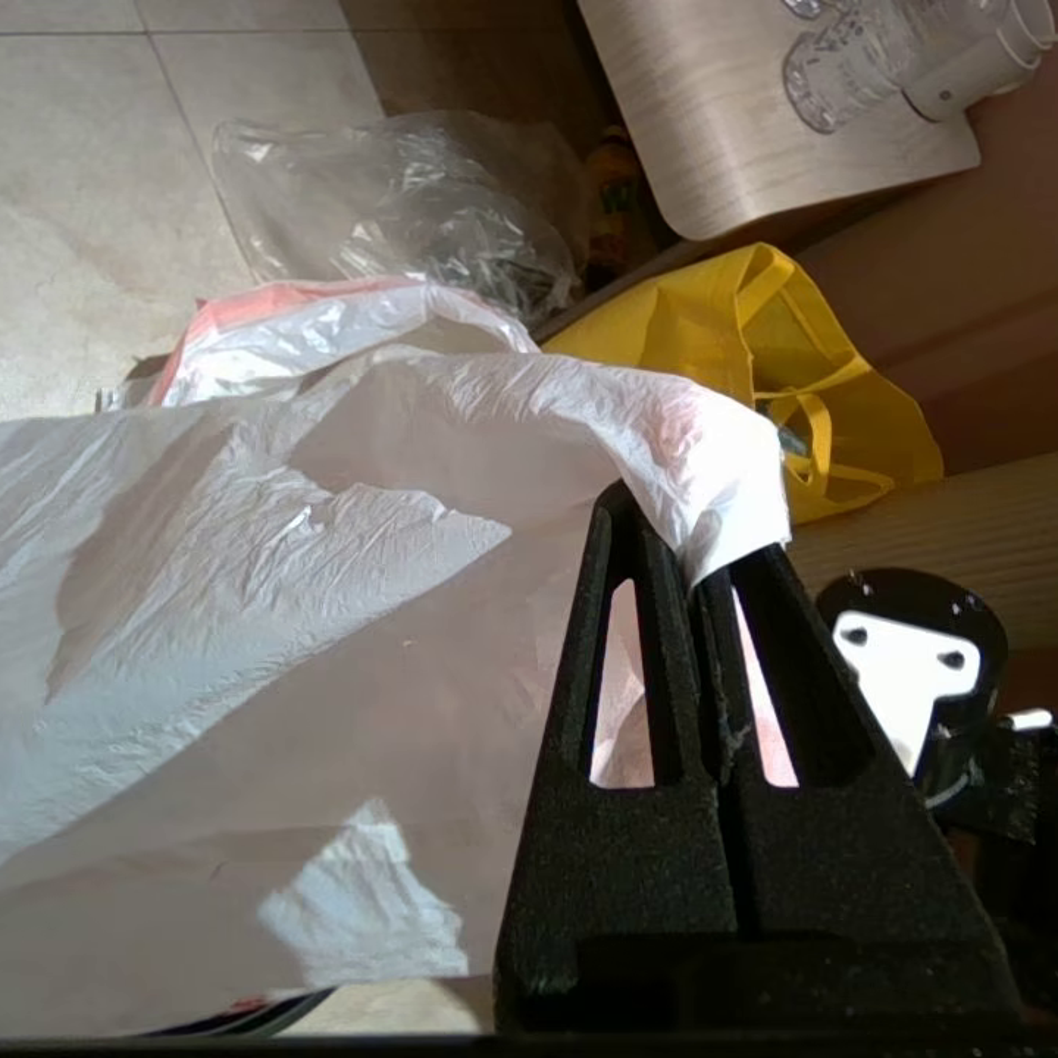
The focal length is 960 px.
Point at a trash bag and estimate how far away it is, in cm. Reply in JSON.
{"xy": [431, 196], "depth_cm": 88.9}
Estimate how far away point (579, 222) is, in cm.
98.8
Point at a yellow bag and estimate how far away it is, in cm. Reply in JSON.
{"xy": [732, 325], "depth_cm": 66.5}
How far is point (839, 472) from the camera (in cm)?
80.5
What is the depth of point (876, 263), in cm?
98.4
